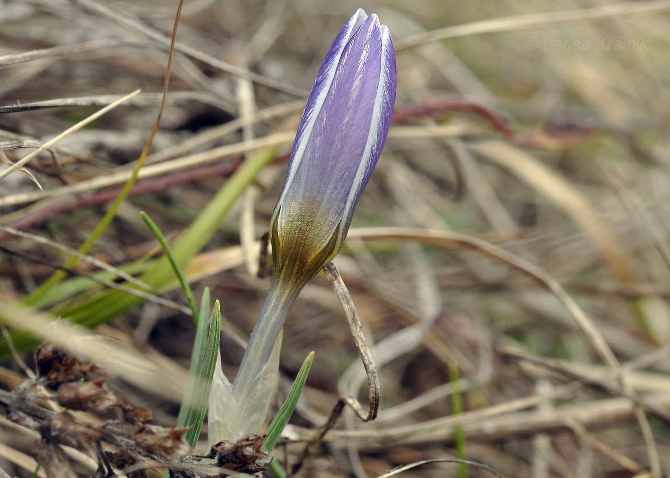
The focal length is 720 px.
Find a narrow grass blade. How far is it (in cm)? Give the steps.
Position in the image: (201, 375)
Opposite edges: (187, 442), (217, 300)
Apparent span = √((217 − 187)² + (442 − 300)²) = 145 px
Actual span ≈ 2.5 cm
Distance from the camera = focal length × actual span / apparent span = 720 × 2.5 / 145 = 12.4 cm
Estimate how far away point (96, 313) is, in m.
0.156
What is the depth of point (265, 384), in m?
0.123
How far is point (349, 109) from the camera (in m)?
0.115
